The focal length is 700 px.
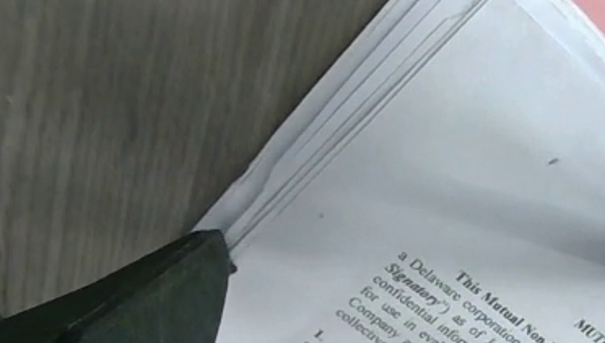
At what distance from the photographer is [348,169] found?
0.148 meters

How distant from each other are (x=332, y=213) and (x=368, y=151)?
17 mm

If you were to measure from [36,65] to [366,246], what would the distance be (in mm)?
77

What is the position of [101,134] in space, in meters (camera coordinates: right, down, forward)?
(-0.041, -0.008, 0.157)

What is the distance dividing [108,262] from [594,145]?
112 millimetres

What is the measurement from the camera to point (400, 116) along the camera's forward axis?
0.140 meters

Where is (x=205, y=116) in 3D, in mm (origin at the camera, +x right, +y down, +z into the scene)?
(-19, -11, 150)

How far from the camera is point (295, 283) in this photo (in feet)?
0.545

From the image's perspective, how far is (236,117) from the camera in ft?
0.489

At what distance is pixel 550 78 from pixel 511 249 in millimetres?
41

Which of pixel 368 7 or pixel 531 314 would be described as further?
pixel 531 314

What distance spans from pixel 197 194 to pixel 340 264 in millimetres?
35

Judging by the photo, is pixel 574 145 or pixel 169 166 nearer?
pixel 574 145

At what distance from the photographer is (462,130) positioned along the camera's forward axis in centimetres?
13.9

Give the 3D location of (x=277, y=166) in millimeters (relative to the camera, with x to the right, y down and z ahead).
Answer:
(-5, -1, 152)

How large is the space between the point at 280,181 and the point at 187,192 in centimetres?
2.1

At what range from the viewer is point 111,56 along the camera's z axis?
0.148 metres

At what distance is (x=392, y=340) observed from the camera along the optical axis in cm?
17.1

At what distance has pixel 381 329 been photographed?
0.170 meters

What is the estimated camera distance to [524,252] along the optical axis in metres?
0.150
